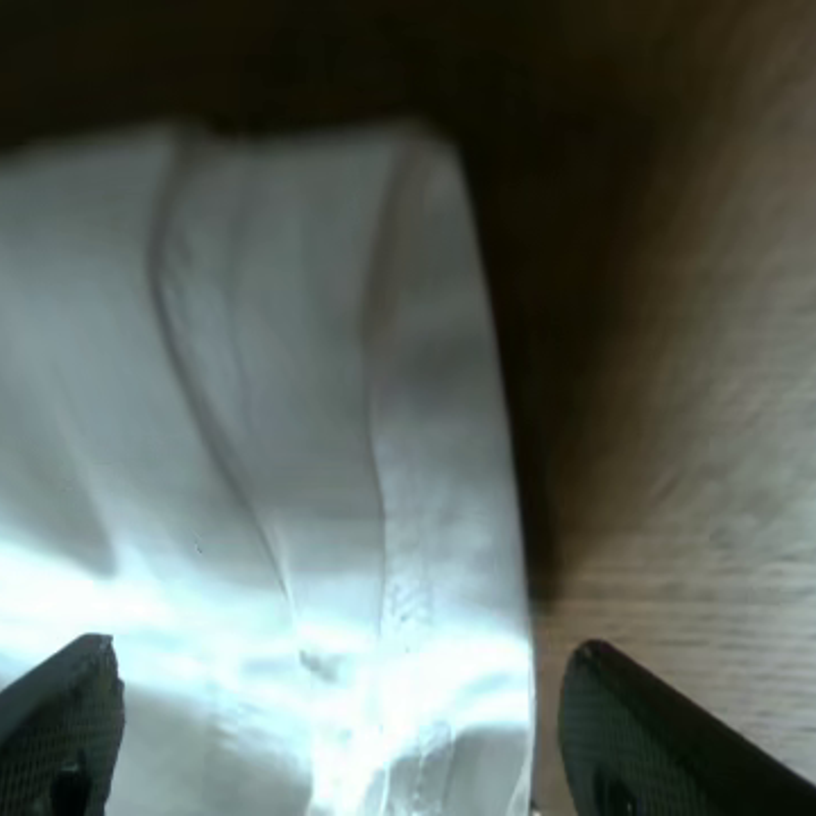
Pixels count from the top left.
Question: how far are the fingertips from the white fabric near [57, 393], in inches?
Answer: The white fabric near [57, 393] is 2.3 inches away.

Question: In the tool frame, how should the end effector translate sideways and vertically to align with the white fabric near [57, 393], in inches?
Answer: It's 1.7 inches to the left and 1.1 inches up in the gripper's frame.

